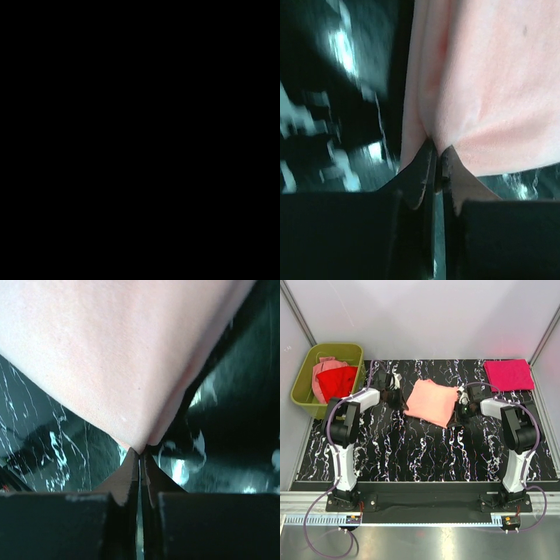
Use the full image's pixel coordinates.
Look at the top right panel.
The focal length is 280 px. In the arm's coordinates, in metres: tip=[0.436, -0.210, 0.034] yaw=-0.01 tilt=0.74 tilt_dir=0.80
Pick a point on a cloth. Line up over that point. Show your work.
Cloth: pixel (536, 52)
Going straight down, the gripper lands at: (421, 134)
Error right in the picture ~ 0.059 m
Error up in the picture ~ 0.048 m
Picture right, in the arm's axes = (cos(yaw), sin(yaw)) = (cos(-0.01), sin(-0.01)) = (1.000, -0.010)
Picture up, in the arm's axes = (-sin(yaw), cos(yaw)) = (0.010, 1.000)
Move = error right * picture right + error up * picture up = 0.059 * (1.000, -0.010) + 0.048 * (0.010, 1.000) = (0.059, 0.047) m
Goal = tip + move = (0.436, -0.210) + (0.059, 0.047) = (0.495, -0.163) m
Distance to move = sqrt(0.059**2 + 0.047**2) = 0.075 m
Already lined up (within 0.02 m)? 0.075 >= 0.02, so no
